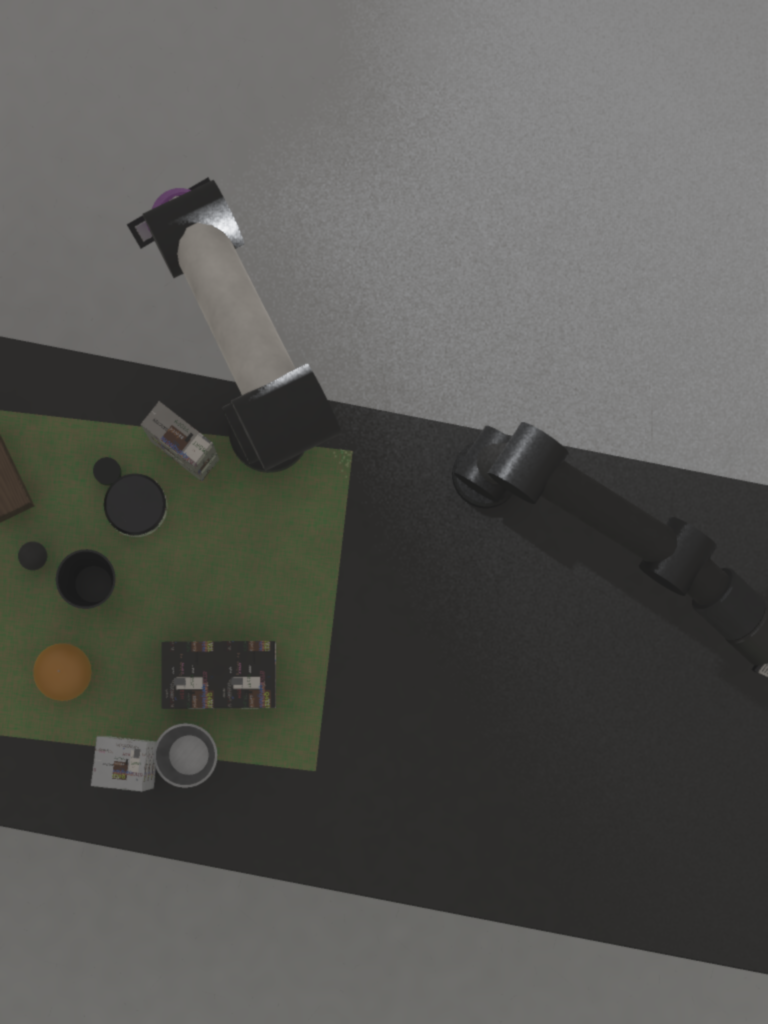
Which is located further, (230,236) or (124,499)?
(124,499)

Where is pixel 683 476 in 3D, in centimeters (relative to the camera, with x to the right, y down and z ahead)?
(41.5, -4.9, 322.2)

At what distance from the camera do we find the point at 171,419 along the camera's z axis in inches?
119.33

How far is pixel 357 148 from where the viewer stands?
4073 mm

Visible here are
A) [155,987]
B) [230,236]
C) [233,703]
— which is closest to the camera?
[230,236]

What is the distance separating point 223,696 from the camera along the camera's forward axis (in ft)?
10.21

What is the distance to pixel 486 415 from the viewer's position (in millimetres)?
4032

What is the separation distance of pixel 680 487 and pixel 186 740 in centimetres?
76.4

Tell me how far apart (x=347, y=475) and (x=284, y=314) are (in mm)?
889

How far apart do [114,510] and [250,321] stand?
0.67m

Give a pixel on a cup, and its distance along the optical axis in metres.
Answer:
(85, 579), 3.185 metres

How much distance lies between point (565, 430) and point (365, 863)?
112.2cm

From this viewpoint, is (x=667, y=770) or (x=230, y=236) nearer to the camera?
(x=230, y=236)

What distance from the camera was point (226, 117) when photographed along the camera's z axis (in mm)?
4073

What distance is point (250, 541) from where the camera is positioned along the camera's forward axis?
3199mm

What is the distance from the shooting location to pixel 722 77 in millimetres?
4100

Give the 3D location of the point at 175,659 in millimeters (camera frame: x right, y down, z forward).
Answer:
(-279, 198, 3115)

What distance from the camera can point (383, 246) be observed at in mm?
4057
